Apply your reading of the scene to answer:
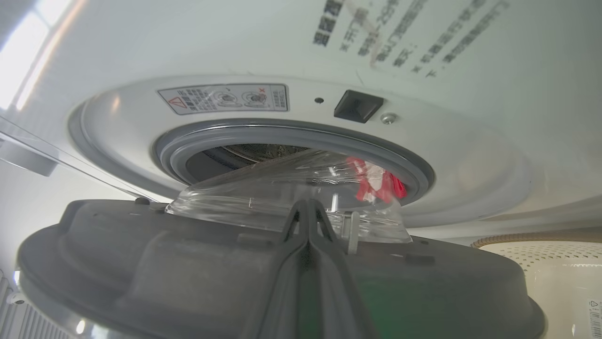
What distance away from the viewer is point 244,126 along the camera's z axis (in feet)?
0.496

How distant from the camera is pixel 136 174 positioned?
1.006 ft

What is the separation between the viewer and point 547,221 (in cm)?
28.3

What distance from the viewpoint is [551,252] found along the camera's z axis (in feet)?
1.180

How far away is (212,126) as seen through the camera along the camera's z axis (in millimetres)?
155

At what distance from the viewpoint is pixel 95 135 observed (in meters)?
0.186

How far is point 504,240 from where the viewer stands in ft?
1.164

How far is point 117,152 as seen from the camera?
232 mm

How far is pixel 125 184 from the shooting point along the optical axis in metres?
0.319
